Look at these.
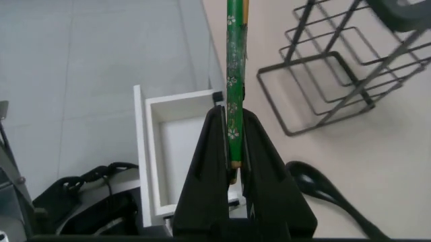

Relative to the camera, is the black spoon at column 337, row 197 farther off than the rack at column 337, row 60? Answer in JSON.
{"value": false}

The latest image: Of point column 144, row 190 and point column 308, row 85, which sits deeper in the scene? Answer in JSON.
{"value": "point column 144, row 190"}

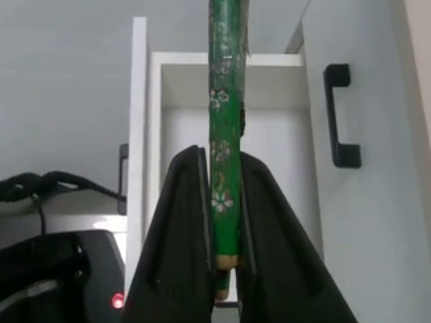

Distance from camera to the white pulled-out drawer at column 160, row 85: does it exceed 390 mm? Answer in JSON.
{"value": true}

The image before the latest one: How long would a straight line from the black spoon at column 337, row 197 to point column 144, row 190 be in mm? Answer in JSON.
{"value_mm": 413}

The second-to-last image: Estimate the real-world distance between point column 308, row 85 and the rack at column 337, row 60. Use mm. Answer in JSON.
{"value_mm": 87}

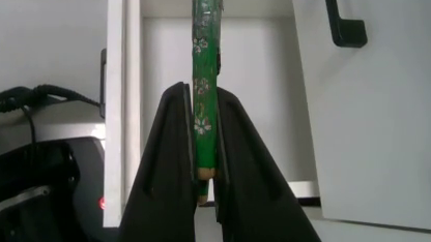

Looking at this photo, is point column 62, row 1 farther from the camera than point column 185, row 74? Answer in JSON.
{"value": true}

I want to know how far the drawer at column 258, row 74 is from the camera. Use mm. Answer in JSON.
{"value_mm": 554}

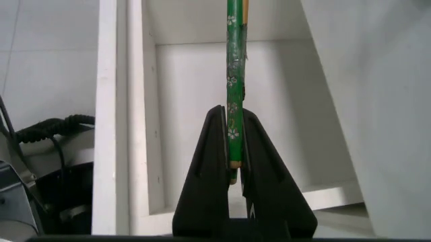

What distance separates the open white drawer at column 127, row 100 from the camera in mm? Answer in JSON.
{"value_mm": 236}

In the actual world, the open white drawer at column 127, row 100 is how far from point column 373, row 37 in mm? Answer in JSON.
{"value_mm": 223}

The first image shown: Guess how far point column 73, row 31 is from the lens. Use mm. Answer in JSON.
{"value_mm": 1445}

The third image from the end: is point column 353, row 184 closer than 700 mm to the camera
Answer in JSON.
{"value": true}

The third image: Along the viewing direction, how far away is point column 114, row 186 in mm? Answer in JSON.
{"value_mm": 344}

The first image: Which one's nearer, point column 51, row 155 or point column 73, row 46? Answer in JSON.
{"value": "point column 51, row 155"}

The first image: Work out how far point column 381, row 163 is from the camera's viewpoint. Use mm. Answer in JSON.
{"value_mm": 334}

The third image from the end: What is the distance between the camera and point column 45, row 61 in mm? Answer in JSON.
{"value_mm": 1140}

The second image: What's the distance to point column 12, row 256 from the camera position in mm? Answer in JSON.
{"value_mm": 789}

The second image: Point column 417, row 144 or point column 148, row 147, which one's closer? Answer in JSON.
{"value": "point column 417, row 144"}

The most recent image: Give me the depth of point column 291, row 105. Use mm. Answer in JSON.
{"value_mm": 398}

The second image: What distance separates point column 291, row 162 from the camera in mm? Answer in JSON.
{"value_mm": 683}

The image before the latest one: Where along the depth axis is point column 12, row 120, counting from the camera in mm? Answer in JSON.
{"value_mm": 651}

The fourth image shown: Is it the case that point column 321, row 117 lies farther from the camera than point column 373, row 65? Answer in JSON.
{"value": true}

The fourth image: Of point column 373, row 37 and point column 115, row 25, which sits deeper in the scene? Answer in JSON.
{"value": "point column 115, row 25"}

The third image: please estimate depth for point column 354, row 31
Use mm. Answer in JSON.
{"value_mm": 270}

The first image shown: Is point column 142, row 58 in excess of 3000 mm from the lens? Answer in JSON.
{"value": false}

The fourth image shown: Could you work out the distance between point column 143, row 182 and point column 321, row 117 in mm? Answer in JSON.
{"value_mm": 326}

